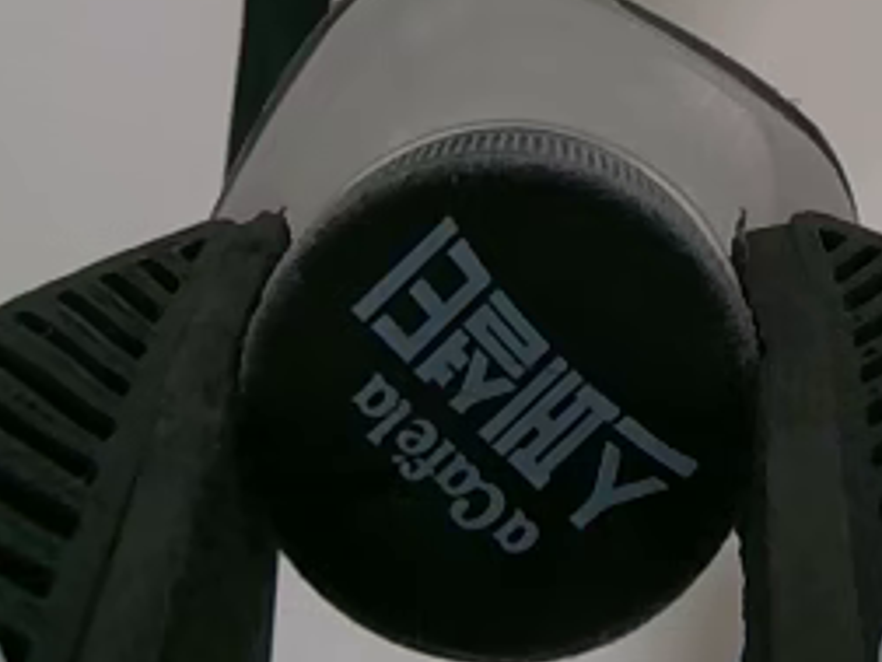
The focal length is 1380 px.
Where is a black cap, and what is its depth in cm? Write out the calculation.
Location: (498, 362)
Edges: (243, 394), (747, 394)
Size in pixels = 747 - 243 = 504 px
Physical size ≈ 3.6 cm
Distance from the camera = focal length · physical size / size in pixels = 1380 · 3.6 / 504 = 9.9 cm
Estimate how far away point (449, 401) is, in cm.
9.7
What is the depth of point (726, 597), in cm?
30.2
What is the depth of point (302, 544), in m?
0.100
